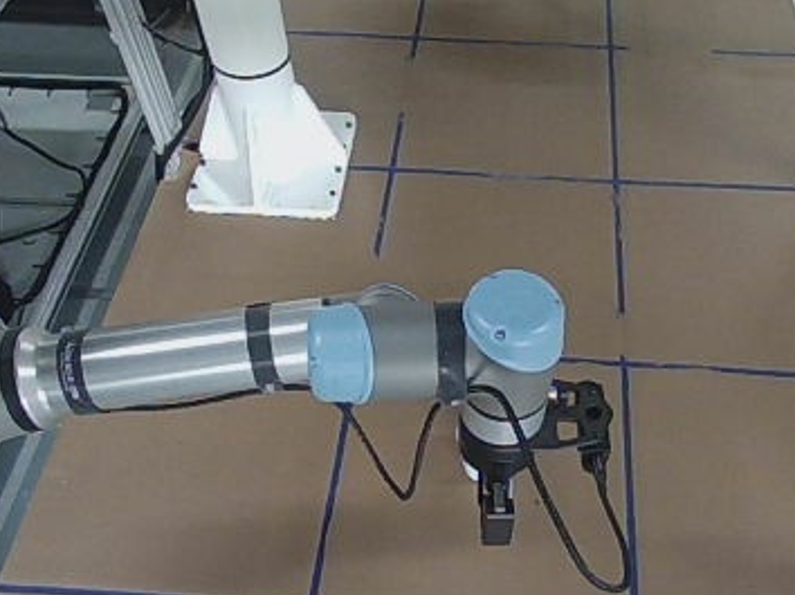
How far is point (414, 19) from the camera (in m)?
1.77
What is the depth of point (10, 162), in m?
2.57
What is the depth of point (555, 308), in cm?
61.1
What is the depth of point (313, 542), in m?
1.08
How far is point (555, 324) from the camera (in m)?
0.60
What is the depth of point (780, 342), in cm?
126.4
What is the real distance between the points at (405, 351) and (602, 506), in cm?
57.5
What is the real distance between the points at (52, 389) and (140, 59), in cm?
78.3
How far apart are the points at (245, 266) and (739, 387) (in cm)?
79.8
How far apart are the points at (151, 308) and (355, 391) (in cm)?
79.8
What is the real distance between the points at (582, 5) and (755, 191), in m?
0.63
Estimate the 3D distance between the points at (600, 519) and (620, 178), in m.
0.66
